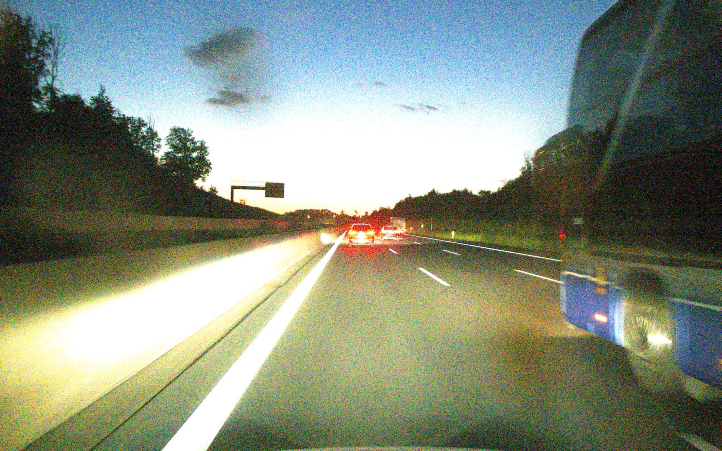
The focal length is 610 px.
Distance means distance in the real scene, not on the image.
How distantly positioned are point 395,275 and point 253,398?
514 inches

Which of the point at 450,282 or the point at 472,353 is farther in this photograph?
the point at 450,282

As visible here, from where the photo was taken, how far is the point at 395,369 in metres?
6.49

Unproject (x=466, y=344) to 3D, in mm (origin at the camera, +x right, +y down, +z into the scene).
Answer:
(1309, 1534, 7989)

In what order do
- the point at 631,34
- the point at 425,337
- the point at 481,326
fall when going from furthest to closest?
1. the point at 481,326
2. the point at 425,337
3. the point at 631,34

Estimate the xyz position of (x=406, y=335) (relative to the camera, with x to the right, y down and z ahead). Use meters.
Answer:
(0.57, 1.53, 8.61)

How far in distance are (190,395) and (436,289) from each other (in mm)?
9861

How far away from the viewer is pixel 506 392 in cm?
570

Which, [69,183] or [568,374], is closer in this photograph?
[568,374]

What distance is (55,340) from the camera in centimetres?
489

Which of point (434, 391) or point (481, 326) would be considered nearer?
point (434, 391)

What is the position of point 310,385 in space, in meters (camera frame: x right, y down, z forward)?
(-0.55, 1.50, 5.87)

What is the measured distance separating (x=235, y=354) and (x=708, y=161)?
17.0ft

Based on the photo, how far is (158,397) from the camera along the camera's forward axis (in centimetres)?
533

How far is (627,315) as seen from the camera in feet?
20.6

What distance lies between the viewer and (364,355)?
7.16m

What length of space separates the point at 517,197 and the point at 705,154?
75689mm

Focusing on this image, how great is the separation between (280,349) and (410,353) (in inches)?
62.9

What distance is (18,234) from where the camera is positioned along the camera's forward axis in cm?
752

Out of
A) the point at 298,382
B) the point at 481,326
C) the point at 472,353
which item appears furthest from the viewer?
the point at 481,326

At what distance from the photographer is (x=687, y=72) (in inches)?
204

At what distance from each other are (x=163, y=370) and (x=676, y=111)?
5576 millimetres

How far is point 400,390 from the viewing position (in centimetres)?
565
